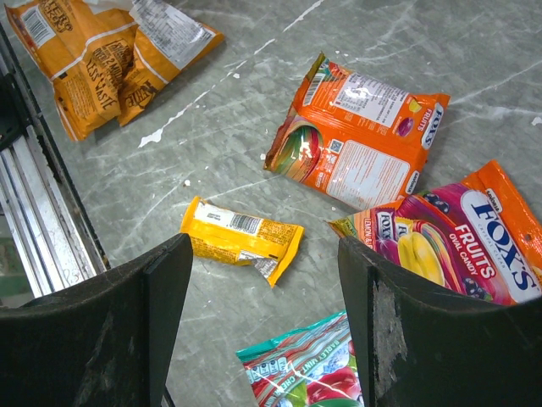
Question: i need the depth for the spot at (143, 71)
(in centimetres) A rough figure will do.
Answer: Around 39 cm

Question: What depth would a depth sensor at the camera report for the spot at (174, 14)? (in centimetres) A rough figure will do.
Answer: Around 38 cm

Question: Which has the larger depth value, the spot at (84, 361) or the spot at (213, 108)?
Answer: The spot at (213, 108)

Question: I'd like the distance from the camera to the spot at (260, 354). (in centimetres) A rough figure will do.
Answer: Around 30 cm

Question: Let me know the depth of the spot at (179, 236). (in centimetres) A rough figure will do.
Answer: Around 14 cm

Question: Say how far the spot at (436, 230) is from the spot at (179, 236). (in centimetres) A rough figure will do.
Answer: Around 22 cm

